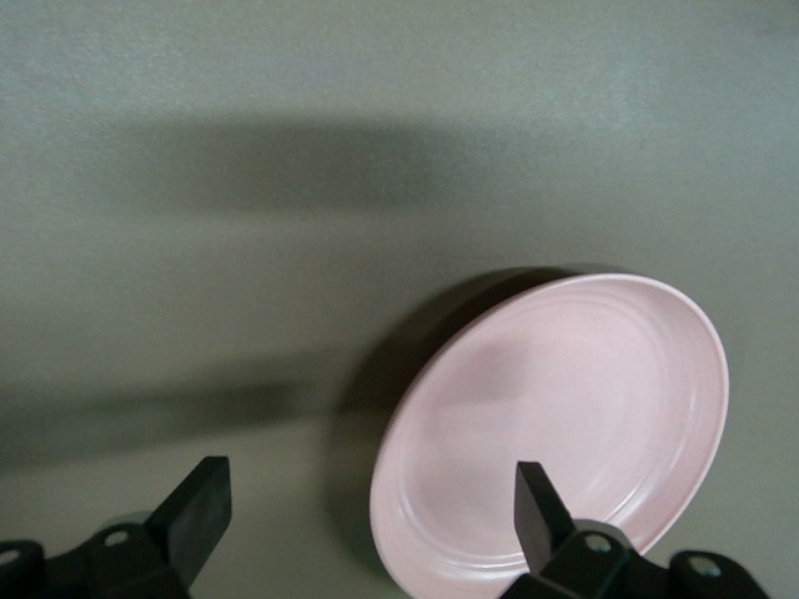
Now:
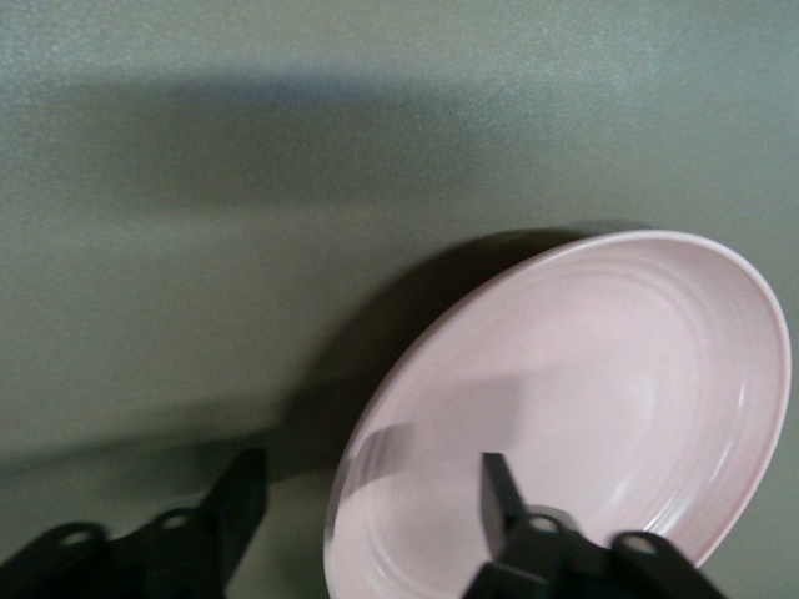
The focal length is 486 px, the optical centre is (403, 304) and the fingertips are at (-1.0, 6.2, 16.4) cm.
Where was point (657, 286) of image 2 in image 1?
[628, 315]
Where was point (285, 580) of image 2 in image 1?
[328, 512]
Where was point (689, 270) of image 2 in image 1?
[653, 305]
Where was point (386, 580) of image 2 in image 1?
[409, 529]
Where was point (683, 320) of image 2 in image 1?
[648, 343]
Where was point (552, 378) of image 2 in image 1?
[545, 380]
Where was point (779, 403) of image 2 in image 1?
[720, 414]
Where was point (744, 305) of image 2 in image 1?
[693, 336]
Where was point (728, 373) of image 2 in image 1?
[682, 387]
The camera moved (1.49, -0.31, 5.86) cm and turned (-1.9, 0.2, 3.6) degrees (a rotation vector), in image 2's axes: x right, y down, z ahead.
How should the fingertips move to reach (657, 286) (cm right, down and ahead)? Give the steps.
In image 1: (628, 315)
Lens distortion: small
With the camera's turn undone = (628, 315) rotated by (1.9, -0.2, -3.6) degrees = (626, 285)
Parallax in x = 626 - 657 = -31 px
Pixels from centre = 626 - 403 = 223 px
Depth = (focal length * move right - pixels from centre * move ahead) / parallax = (486 * 1.49 - 223 * 5.86) / (-31) = (724.14 - 1306.78) / (-31) = -582.64 / (-31) = 18.8 cm
Right of the camera = (x - centre x) * depth / focal length = (657 - 403) * 18.8 / 486 = 9.8 cm
Down from the camera = (y - centre y) * depth / focal length = (286 - 304) * 18.8 / 486 = -0.7 cm
From the fingertips = (right, down, depth) - fingertips = (9.8, -0.7, 18.8) - (-1.0, 6.2, 16.4) = (10.8, -6.9, 2.4) cm
Between the fingers? no
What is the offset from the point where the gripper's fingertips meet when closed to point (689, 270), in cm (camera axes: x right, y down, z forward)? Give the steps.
In image 1: (653, 305)
Lens distortion: small
With the camera's turn undone = (653, 305) rotated by (1.9, -0.2, -3.6) degrees = (650, 273)
Parallax in x = 650 - 689 = -39 px
Pixels from centre = 650 - 403 = 247 px
Depth = (focal length * move right - pixels from centre * move ahead) / parallax = (486 * 1.49 - 247 * 5.86) / (-39) = (724.14 - 1447.42) / (-39) = -723.28 / (-39) = 18.5 cm
Right of the camera ≈ 11.0 cm
Down from the camera ≈ -1.3 cm
From the fingertips = (right, down, depth) - fingertips = (11.0, -1.3, 18.5) - (-1.0, 6.2, 16.4) = (12.0, -7.5, 2.1) cm
Between the fingers? no
